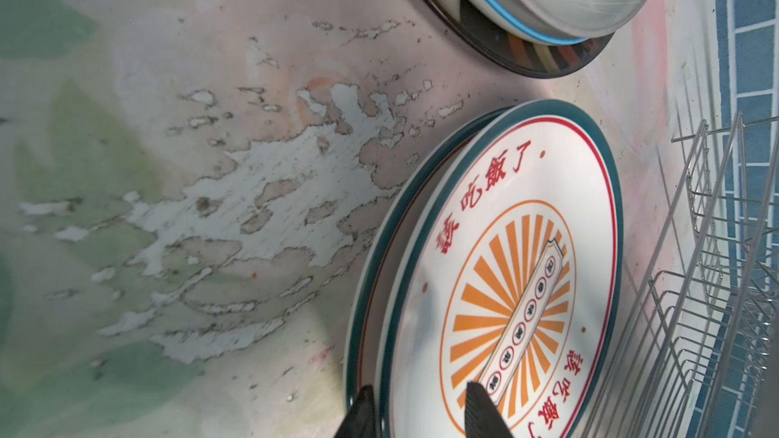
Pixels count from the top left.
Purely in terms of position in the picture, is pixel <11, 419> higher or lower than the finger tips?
lower
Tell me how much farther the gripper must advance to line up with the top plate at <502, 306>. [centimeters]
6.3
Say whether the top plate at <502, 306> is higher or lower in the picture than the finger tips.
higher
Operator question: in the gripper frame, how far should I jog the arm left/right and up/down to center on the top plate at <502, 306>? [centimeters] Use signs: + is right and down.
(4.5, 2.2)
